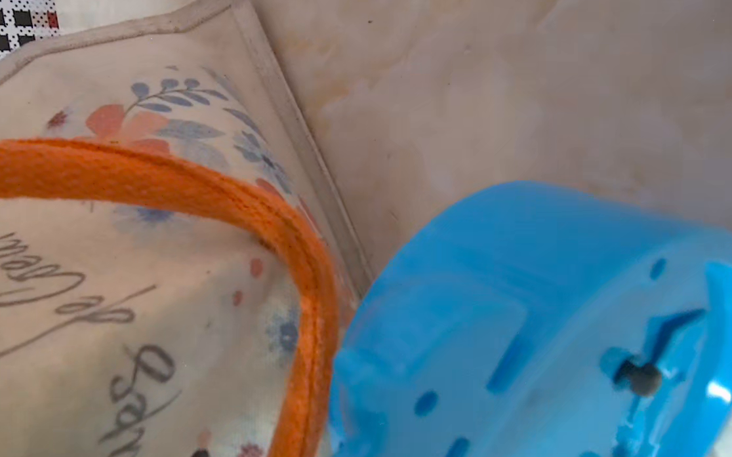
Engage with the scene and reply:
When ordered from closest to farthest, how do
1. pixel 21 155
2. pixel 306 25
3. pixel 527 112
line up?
1. pixel 21 155
2. pixel 527 112
3. pixel 306 25

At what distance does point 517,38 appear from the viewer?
0.553 ft

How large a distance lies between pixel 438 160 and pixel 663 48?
7.5cm

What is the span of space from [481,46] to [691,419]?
0.404ft

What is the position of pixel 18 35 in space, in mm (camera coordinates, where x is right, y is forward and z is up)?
(-481, 524, 253)

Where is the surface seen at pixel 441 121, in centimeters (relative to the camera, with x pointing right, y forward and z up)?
(2.9, 19.3, 4.1)

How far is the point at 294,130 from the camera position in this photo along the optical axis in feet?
0.790

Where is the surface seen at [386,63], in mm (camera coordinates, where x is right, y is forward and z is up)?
(7, 203, 68)

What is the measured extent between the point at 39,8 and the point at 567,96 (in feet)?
2.279

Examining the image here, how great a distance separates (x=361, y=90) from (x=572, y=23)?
87mm

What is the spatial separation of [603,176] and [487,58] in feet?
0.180

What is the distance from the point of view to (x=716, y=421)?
0.431ft

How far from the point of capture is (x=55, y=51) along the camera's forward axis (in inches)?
6.67

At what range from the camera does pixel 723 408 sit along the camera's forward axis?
0.430 feet

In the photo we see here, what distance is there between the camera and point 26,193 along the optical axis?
89 mm

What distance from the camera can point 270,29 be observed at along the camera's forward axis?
0.247 m

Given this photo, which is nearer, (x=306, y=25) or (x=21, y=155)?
(x=21, y=155)

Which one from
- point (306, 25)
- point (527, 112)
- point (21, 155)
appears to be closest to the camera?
point (21, 155)

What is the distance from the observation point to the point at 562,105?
0.539 feet

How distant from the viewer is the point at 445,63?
0.187m

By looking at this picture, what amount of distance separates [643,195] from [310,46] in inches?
6.09
